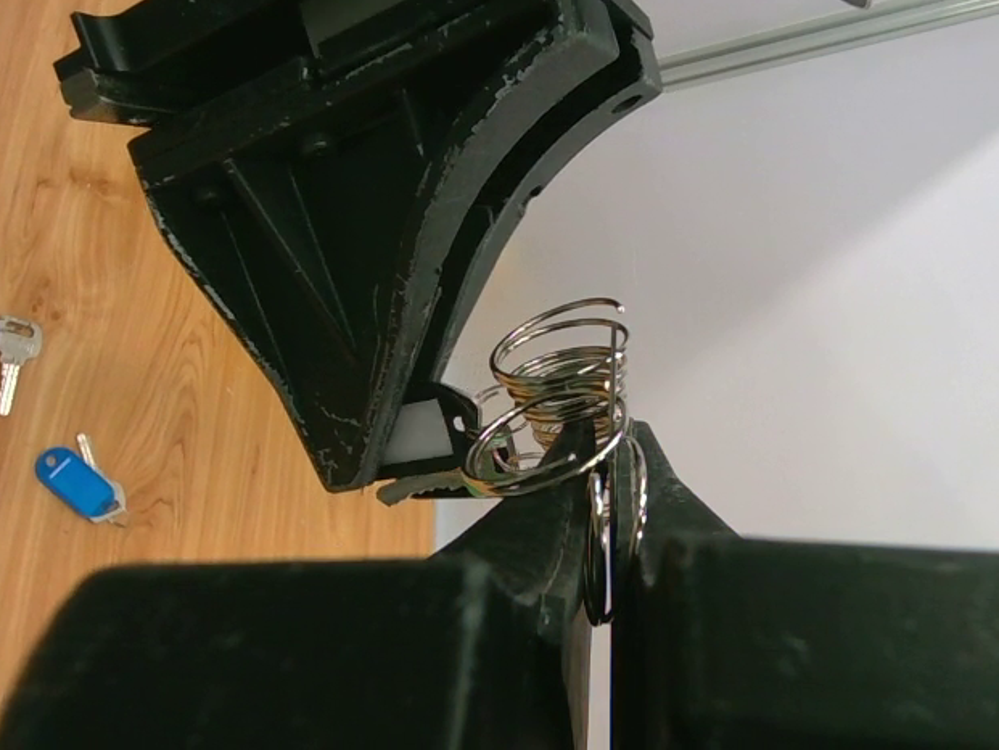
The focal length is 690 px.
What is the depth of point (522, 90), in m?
0.115
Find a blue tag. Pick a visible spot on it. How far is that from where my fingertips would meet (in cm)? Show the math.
Where the fingertips would meet: at (575, 443), depth ≈ 14.9 cm
Blue tag: at (71, 480), depth ≈ 38.4 cm
Forward = object depth - fingertip depth = 38.4 - 14.9 = 23.5 cm
Right of the fingertips ≈ -29.3 cm
Down from the fingertips ≈ 5.0 cm
Distance = √(forward² + right² + down²) = √(23.5² + (-29.3)² + 5.0²) = 37.9 cm
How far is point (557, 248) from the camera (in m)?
0.852
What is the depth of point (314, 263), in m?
0.143
